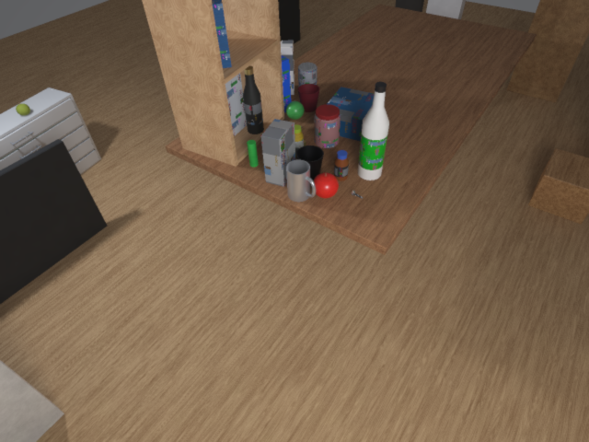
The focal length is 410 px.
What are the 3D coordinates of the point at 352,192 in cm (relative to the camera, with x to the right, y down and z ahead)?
(17.5, -8.4, 121.4)

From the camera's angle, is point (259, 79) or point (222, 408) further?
point (222, 408)

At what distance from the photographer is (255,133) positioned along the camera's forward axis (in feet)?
4.720

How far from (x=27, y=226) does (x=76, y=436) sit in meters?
1.009

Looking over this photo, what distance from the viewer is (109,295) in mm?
2049

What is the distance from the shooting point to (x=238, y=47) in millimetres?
1280

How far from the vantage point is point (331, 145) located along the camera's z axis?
1.380 meters

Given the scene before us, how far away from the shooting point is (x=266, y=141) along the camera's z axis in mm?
1159

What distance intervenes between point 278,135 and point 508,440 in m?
1.425

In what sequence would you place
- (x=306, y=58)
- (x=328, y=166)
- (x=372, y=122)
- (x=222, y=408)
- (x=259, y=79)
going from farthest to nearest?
(x=306, y=58) → (x=222, y=408) → (x=259, y=79) → (x=328, y=166) → (x=372, y=122)

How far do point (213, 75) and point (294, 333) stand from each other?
1208 millimetres

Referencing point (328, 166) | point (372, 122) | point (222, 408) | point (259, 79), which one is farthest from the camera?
point (222, 408)

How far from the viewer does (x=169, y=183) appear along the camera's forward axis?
2.641 m

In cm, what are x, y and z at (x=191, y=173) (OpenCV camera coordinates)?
(-68.5, -31.7, 270.6)

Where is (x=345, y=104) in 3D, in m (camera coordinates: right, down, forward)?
(0.179, -0.409, 1.423)

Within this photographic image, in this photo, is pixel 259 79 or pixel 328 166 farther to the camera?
pixel 259 79

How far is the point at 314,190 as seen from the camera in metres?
1.152

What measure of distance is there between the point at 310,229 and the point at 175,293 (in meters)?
0.810

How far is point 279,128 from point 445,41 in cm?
126.0

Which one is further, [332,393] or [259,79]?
[332,393]

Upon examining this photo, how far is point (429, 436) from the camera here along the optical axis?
1.551m

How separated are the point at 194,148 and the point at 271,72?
0.376m

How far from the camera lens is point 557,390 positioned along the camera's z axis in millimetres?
1656
